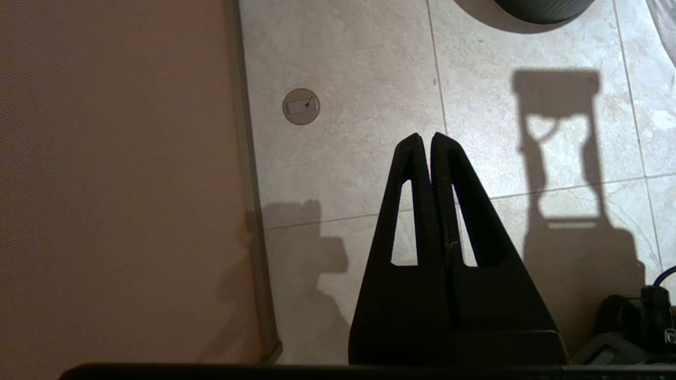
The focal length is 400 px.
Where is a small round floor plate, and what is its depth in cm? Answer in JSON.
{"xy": [300, 102], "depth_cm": 63.2}
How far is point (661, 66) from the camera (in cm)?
64.3
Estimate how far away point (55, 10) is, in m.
0.271
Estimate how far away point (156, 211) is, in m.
0.361
